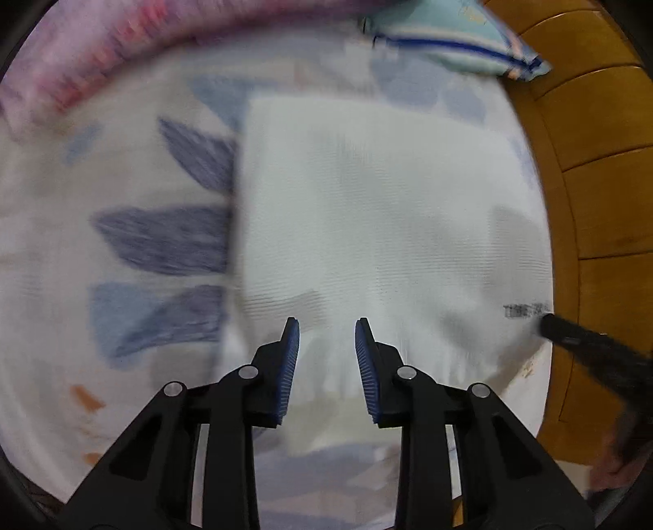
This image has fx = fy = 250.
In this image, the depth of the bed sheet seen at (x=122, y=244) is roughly 18.2 cm.
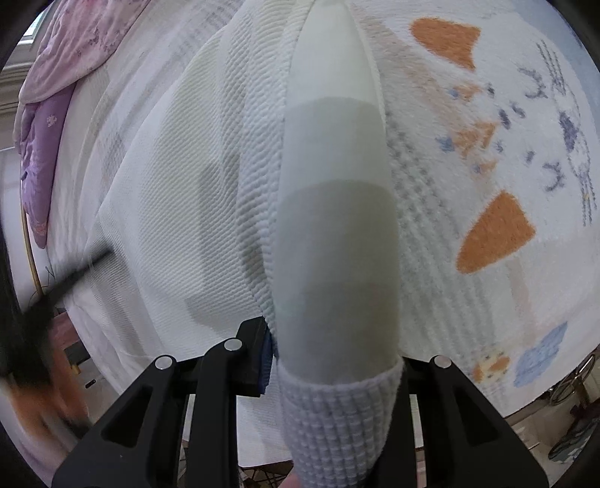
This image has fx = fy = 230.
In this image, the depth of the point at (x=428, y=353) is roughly 12.4 cm.
